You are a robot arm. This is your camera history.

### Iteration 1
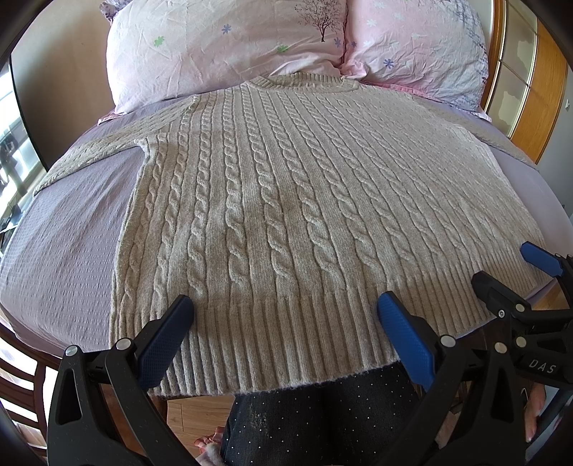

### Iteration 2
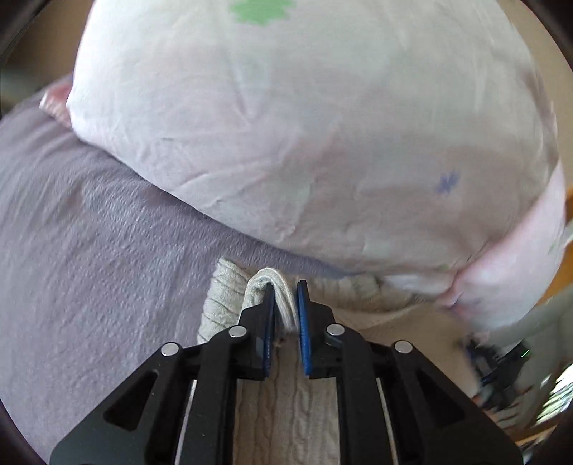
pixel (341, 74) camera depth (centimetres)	10
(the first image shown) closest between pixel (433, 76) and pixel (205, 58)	pixel (205, 58)
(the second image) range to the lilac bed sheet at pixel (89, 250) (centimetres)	12
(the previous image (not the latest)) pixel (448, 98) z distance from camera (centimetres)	43
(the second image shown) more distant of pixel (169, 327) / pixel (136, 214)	pixel (136, 214)
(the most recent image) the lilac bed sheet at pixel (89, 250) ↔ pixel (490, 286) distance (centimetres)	48
